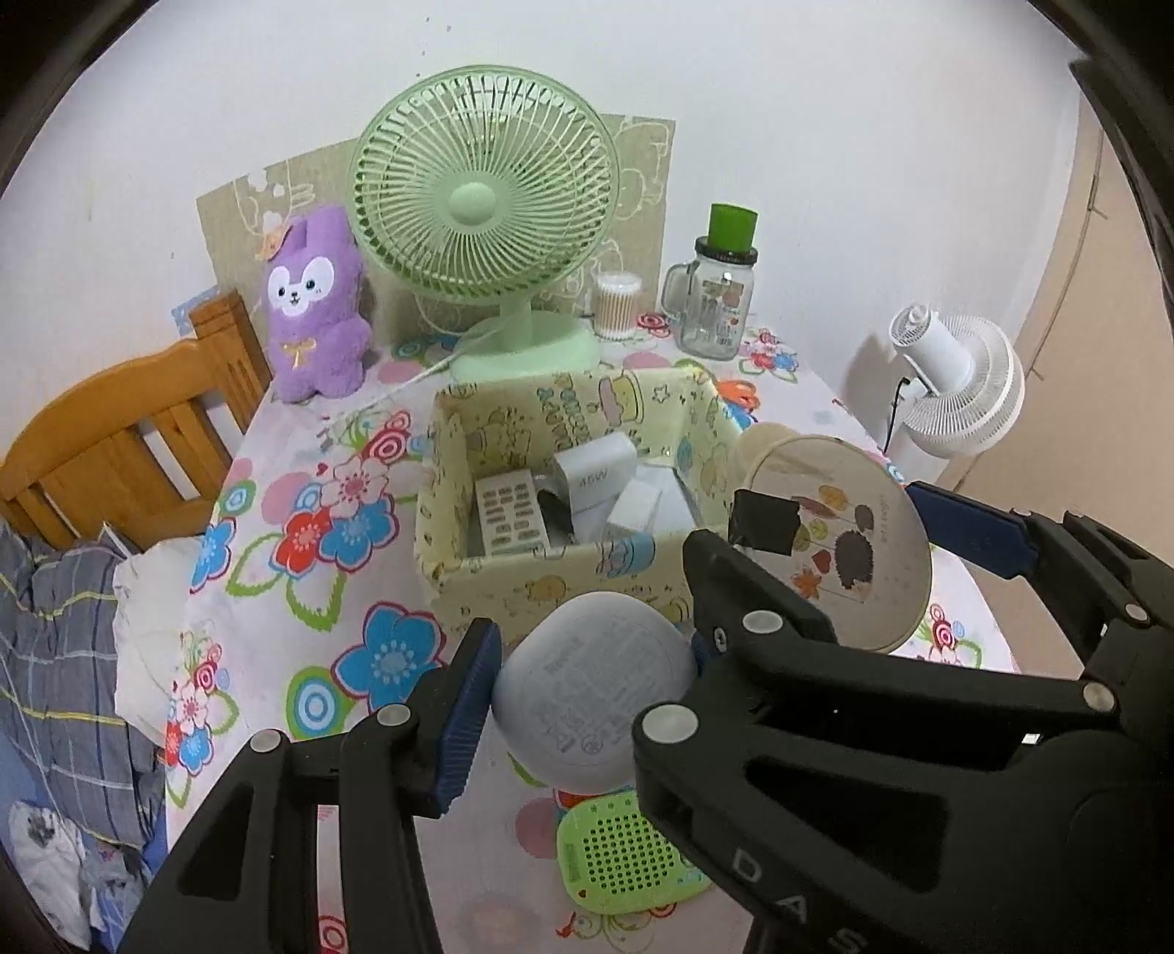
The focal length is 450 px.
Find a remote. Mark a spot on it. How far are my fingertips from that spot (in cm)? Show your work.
Where the fingertips would meet: at (591, 630), depth ≈ 13.1 cm
Remote: at (511, 514), depth ≈ 31.2 cm
Ahead = object depth − fingertip depth = 31.2 − 13.1 = 18.1 cm
Right of the fingertips ≈ -5.7 cm
Down from the fingertips ≈ -3.4 cm
Straight-line distance = √(ahead² + right² + down²) = √(18.1² + (-5.7)² + (-3.4)²) = 19.3 cm
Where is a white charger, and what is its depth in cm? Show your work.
Pixel: (595, 470)
Edges: (561, 485), (636, 457)
Span in pixels = √((636 − 561)² + (485 − 457)²) = 80 px
Physical span ≈ 5.8 cm
Distance from the camera = focal length × physical span / span in pixels = 450 × 5.8 / 80 = 32.6 cm
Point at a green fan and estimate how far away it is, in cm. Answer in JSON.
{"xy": [485, 206], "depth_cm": 26.2}
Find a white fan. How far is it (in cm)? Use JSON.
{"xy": [954, 382], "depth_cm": 55.8}
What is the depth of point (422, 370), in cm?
48.3
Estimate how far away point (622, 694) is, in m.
0.10
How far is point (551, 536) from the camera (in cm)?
32.3
